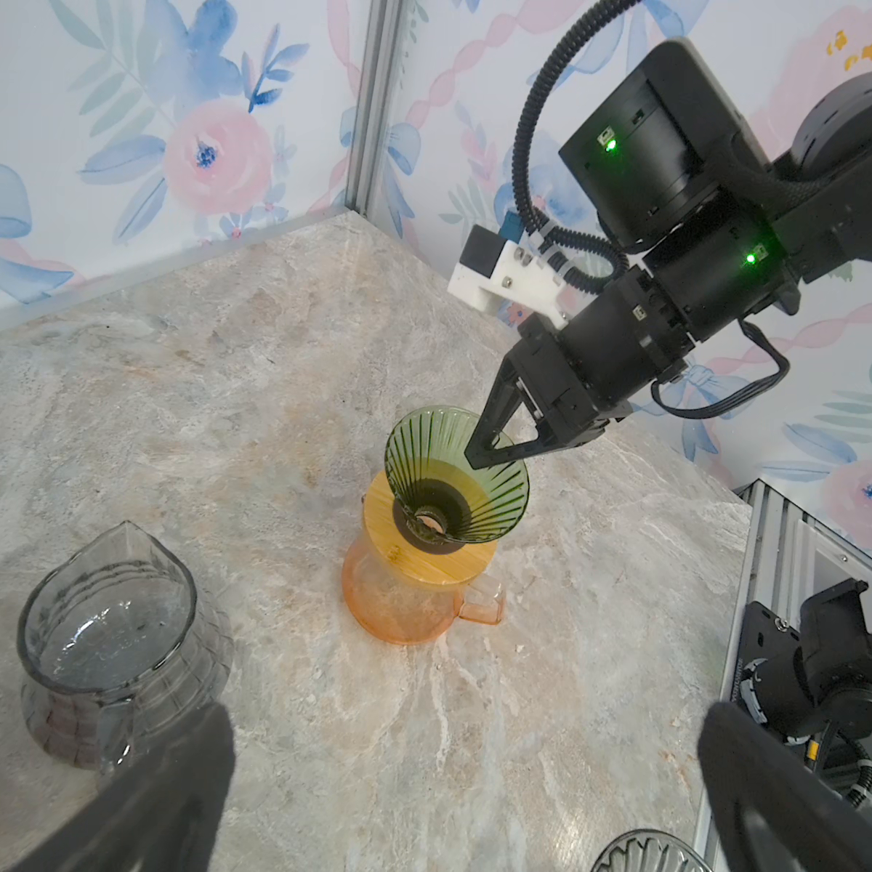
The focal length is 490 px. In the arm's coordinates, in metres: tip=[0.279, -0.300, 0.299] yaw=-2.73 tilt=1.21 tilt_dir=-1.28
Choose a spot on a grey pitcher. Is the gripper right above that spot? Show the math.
Grey pitcher: at (118, 650)
Where the gripper would land: (323, 857)
Gap right in the picture ≈ -0.153 m
Gap up in the picture ≈ 0.101 m
Picture right, in the arm's axes = (cos(yaw), sin(yaw)) = (cos(-2.73), sin(-2.73)) = (-0.916, -0.400)
Picture up, in the arm's axes = (-sin(yaw), cos(yaw)) = (0.400, -0.916)
Move = gap right · picture right + gap up · picture up = -0.153 · (-0.916, -0.400) + 0.101 · (0.400, -0.916) = (0.181, -0.031) m
Goal = tip + move = (0.279, -0.300) + (0.181, -0.031) = (0.460, -0.331) m
Distance to move = √(0.181² + (-0.031)²) = 0.184 m
Lined up (within 0.02 m)? 0.184 ≥ 0.02, so no
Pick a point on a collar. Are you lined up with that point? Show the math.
Collar: at (435, 563)
Where the gripper would land: (323, 857)
Gap right in the picture ≈ 0.038 m
Gap up in the picture ≈ 0.140 m
Picture right, in the arm's axes = (cos(yaw), sin(yaw)) = (cos(-2.73), sin(-2.73)) = (-0.916, -0.400)
Picture up, in the arm's axes = (-sin(yaw), cos(yaw)) = (0.400, -0.916)
Move = gap right · picture right + gap up · picture up = 0.038 · (-0.916, -0.400) + 0.140 · (0.400, -0.916) = (0.021, -0.143) m
Goal = tip + move = (0.279, -0.300) + (0.021, -0.143) = (0.300, -0.443) m
Distance to move = √(0.021² + (-0.143)²) = 0.145 m
Lined up (within 0.02 m)? 0.145 ≥ 0.02, so no
